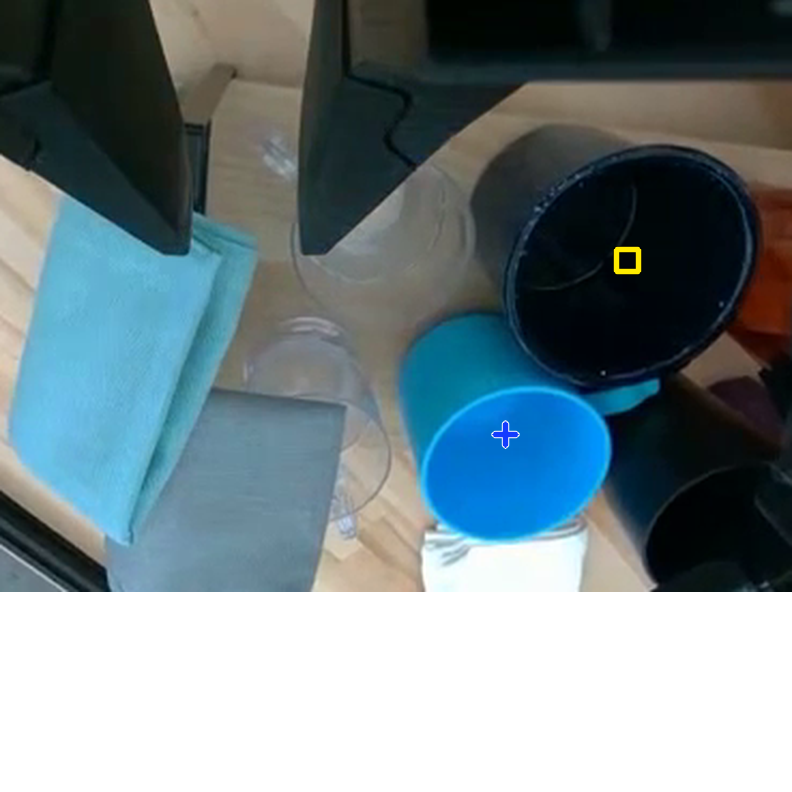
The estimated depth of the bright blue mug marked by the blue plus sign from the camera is 37.6cm.
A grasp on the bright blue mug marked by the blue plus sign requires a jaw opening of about 11.6cm.
